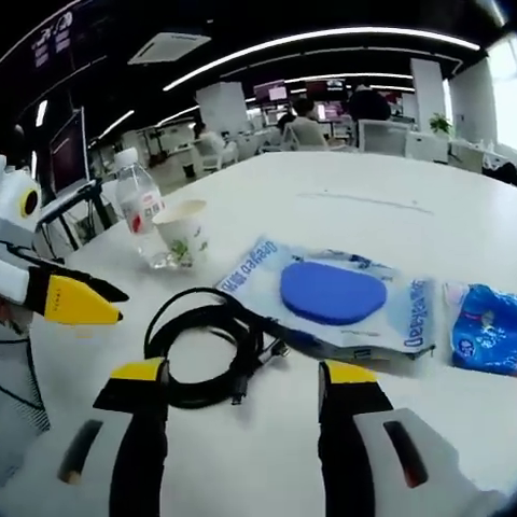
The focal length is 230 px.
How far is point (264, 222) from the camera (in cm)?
38.0
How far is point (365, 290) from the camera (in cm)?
18.8
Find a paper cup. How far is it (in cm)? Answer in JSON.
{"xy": [179, 225], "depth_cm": 24.6}
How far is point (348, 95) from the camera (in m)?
2.273
